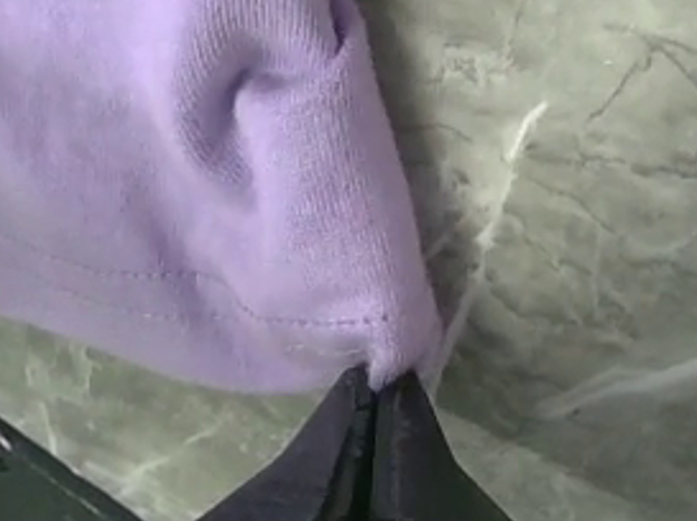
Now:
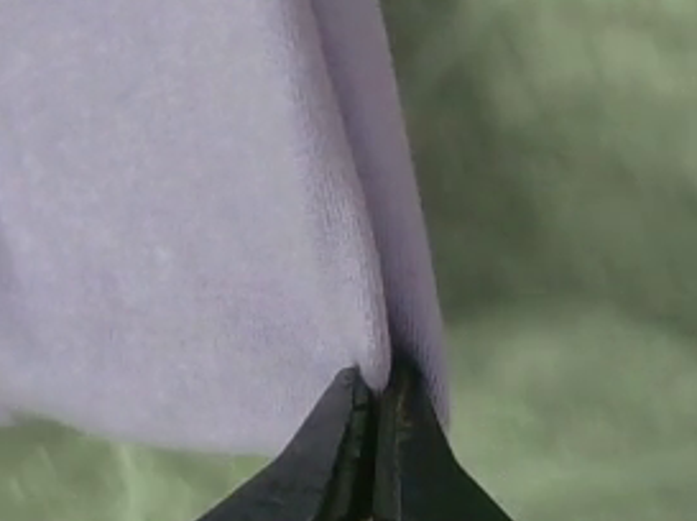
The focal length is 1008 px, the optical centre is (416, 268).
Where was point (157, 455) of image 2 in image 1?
out of view
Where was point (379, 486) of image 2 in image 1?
on the gripper
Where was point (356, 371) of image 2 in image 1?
on the gripper
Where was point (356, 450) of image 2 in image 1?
on the gripper
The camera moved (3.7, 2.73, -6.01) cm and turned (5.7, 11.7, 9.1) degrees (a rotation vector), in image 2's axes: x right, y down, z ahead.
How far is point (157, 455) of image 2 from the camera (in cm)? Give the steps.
Same point in image 1: out of view, so can't triangulate
Depth ≈ 23.0 cm
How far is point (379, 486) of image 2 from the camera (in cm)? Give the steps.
Same point in image 1: it moves with the camera, so can't triangulate
Depth ≈ 9.9 cm
